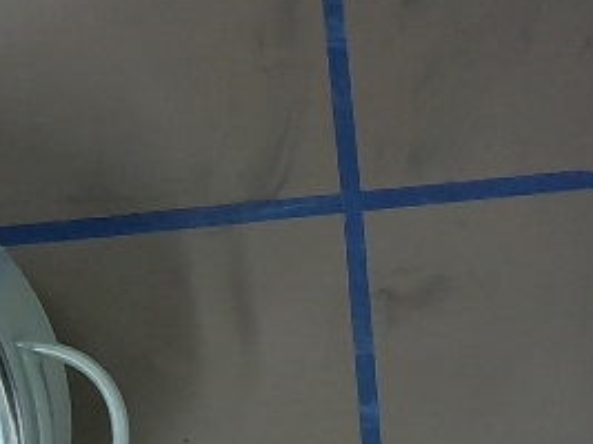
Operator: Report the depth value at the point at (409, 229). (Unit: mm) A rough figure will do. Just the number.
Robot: 513
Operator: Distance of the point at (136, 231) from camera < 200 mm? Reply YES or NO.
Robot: NO.
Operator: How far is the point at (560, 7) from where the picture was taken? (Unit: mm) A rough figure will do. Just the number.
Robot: 524
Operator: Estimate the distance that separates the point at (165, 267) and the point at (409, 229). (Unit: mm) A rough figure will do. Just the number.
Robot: 122
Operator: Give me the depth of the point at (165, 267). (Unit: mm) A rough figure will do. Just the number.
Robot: 499
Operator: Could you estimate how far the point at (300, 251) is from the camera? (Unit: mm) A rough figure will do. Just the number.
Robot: 506
